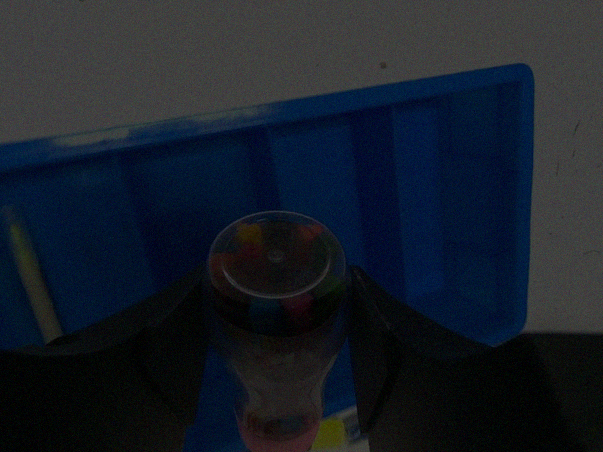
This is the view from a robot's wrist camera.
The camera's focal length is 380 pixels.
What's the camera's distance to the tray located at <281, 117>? 18.3cm.
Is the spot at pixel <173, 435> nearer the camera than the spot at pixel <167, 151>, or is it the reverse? That would be the spot at pixel <173, 435>.
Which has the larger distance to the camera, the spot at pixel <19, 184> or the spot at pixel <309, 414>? The spot at pixel <19, 184> is more distant.
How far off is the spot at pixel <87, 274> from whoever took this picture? 24.4cm.
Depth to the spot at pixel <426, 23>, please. 29.6cm or so.
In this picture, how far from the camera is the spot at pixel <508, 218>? The depth is 27.5cm.
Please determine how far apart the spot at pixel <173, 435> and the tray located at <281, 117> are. approx 14.0cm
